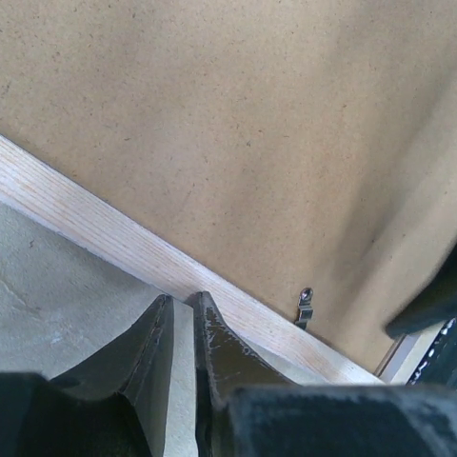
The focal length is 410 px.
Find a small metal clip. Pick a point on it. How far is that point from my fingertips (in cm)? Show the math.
Where the fingertips would meet: at (184, 301), depth ≈ 14.8 cm
Small metal clip: at (305, 300), depth ≈ 19.0 cm
Forward = object depth − fingertip depth = 19.0 − 14.8 = 4.2 cm
Right of the fingertips ≈ 5.4 cm
Down from the fingertips ≈ 0.7 cm
Total distance = √(forward² + right² + down²) = √(4.2² + 5.4² + 0.7²) = 6.9 cm
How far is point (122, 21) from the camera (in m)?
0.119
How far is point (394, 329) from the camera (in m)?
0.157
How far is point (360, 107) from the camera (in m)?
0.171
